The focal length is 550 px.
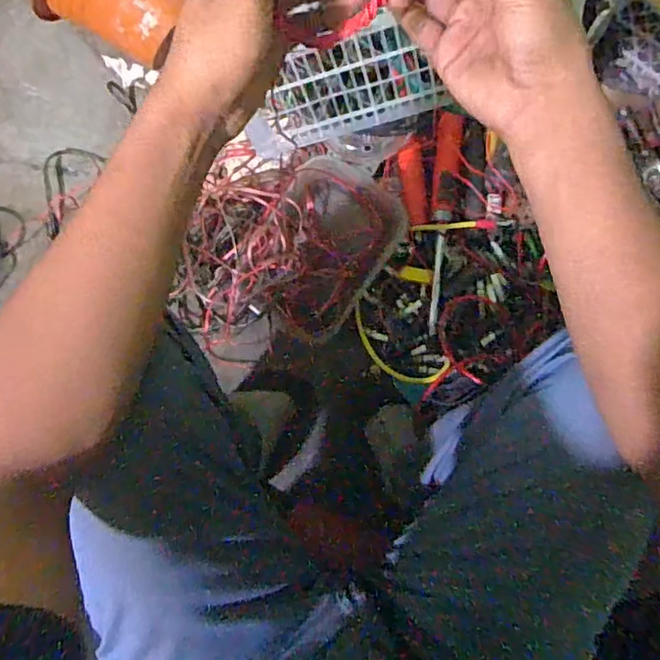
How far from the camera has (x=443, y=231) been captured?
2.674 feet

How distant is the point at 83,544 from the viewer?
0.388m

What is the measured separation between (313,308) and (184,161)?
51.5cm

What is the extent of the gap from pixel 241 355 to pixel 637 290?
59.2 cm

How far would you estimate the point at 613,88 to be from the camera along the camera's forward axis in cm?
92.6

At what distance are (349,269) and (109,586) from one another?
21.55 inches

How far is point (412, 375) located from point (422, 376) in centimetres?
1.4

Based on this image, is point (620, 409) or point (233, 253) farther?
point (233, 253)

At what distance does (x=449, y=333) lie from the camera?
803 mm

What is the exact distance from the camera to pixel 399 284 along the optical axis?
2.753 feet

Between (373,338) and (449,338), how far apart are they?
4.45 inches

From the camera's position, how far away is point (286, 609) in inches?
19.83

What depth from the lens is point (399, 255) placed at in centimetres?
83.6

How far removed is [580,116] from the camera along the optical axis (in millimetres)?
308

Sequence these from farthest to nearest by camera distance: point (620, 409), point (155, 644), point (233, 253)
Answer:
point (233, 253), point (155, 644), point (620, 409)

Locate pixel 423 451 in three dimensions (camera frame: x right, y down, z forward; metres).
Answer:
(0.133, 0.173, 0.773)

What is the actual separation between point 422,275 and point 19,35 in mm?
764

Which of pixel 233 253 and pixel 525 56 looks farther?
pixel 233 253

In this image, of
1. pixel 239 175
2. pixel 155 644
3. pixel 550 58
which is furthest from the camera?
pixel 239 175

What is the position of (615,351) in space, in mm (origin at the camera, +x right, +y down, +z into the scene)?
(180, 14, 344)

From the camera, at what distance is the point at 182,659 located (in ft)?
1.415

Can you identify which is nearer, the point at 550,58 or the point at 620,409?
the point at 550,58

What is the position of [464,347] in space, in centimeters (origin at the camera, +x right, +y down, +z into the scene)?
(19.5, 2.5, 79.2)
